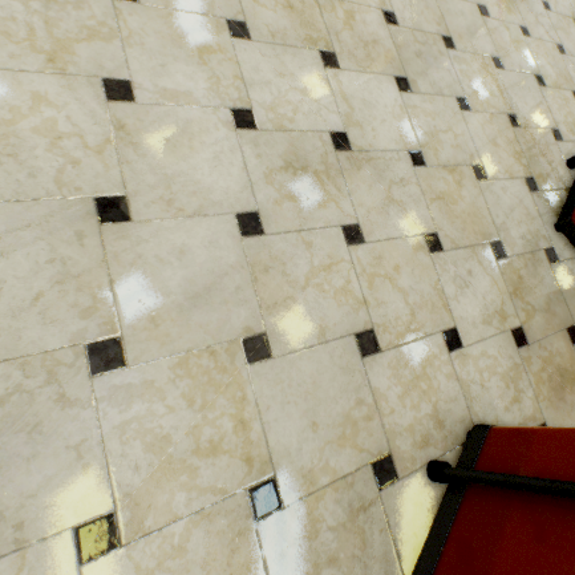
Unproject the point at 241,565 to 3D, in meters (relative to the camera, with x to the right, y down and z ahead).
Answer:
(-0.12, 0.76, 1.24)

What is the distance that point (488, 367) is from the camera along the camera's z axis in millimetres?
1830

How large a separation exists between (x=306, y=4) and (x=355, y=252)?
126 cm

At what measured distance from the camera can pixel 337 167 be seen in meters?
1.77

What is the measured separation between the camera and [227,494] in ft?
4.17

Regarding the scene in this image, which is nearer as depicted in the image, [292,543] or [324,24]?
[292,543]

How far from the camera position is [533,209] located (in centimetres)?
230

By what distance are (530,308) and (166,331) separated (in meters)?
1.75

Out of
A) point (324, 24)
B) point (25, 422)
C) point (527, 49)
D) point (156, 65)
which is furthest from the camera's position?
point (527, 49)

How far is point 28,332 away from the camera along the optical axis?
1.18 metres

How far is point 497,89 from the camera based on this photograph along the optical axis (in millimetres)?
2488

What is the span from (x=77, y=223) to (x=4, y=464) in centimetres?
64

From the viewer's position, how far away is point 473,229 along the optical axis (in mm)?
2036

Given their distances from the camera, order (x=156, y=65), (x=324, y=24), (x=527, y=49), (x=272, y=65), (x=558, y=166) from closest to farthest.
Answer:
1. (x=156, y=65)
2. (x=272, y=65)
3. (x=324, y=24)
4. (x=558, y=166)
5. (x=527, y=49)

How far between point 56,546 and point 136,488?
20 centimetres

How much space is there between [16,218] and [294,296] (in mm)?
857

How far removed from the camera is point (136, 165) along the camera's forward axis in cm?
141

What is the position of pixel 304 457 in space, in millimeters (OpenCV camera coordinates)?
(62, 536, 1391)

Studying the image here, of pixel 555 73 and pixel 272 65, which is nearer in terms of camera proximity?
pixel 272 65

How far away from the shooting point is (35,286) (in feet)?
3.96

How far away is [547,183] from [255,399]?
7.30ft

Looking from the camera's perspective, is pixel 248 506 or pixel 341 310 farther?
pixel 341 310

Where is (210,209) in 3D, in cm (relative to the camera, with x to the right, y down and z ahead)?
(-26, -28, 148)
